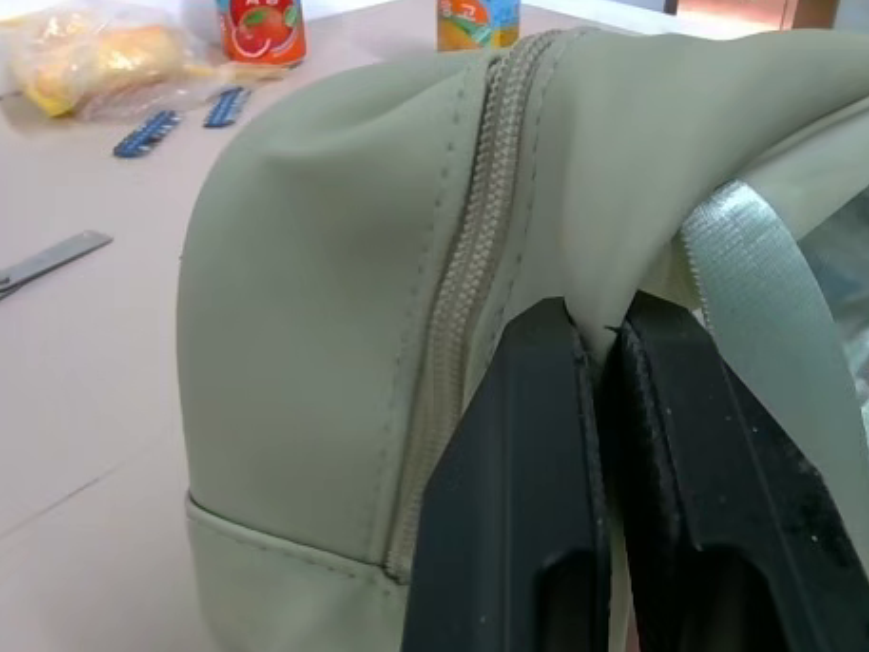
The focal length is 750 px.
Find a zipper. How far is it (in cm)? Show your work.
Location: (476, 249)
Edge pixels: (389, 573), (528, 38)
Size in pixels = √((528 - 389)² + (573 - 38)²) = 553 px
Real size ≈ 9.0 cm
Distance = focal length × real size / size in pixels = 750 × 9.0 / 553 = 12.2 cm
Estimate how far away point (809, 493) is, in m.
0.063
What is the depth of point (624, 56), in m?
0.114
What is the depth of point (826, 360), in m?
0.110
